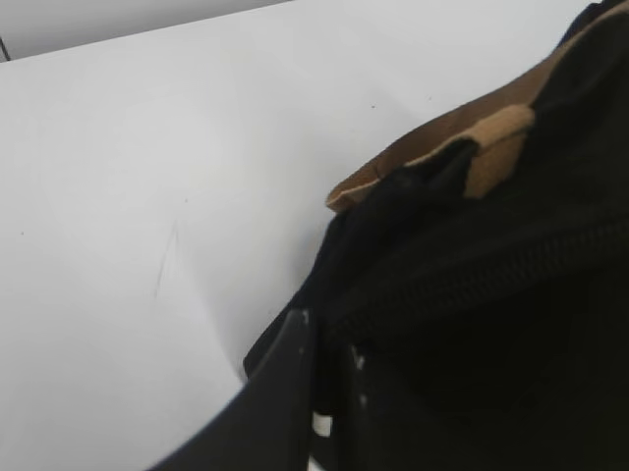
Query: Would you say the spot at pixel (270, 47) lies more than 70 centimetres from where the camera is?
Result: nope
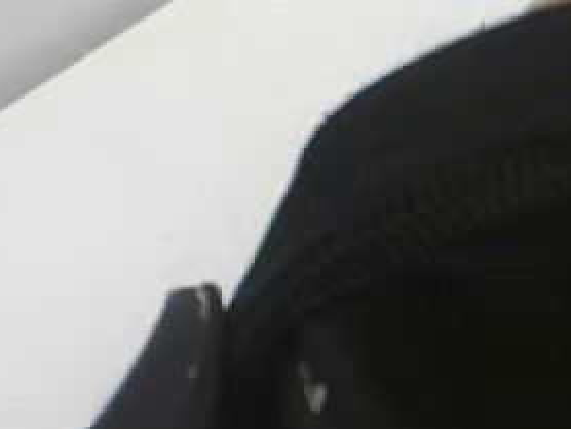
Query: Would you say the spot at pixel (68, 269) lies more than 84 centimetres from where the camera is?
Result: nope
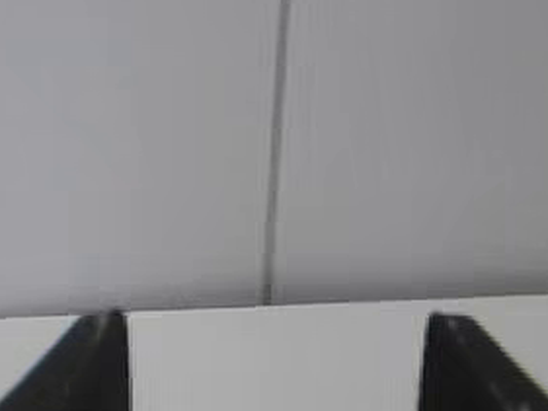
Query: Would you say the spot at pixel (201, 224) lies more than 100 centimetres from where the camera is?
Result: nope
